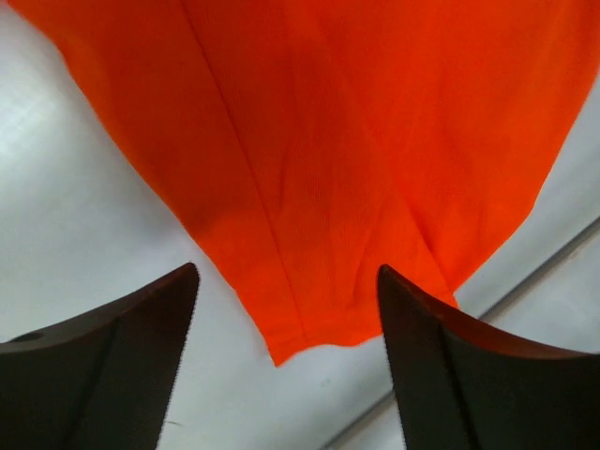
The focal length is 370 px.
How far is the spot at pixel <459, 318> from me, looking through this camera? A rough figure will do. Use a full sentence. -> The distance from the camera to the spot at pixel <459, 318> is 0.09 meters.
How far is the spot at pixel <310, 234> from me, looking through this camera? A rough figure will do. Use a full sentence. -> The distance from the camera to the spot at pixel <310, 234> is 0.21 meters.
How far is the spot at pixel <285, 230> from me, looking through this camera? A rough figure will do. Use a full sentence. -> The distance from the camera to the spot at pixel <285, 230> is 0.21 meters.
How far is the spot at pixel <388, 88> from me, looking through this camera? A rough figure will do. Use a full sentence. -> The distance from the camera to the spot at pixel <388, 88> is 0.19 meters.
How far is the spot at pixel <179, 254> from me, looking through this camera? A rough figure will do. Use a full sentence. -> The distance from the camera to the spot at pixel <179, 254> is 0.19 meters.
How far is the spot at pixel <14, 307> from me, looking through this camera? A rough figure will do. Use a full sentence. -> The distance from the camera to the spot at pixel <14, 307> is 0.17 meters.
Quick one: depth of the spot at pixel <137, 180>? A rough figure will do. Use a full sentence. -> The distance from the camera to the spot at pixel <137, 180> comes out to 0.16 meters.
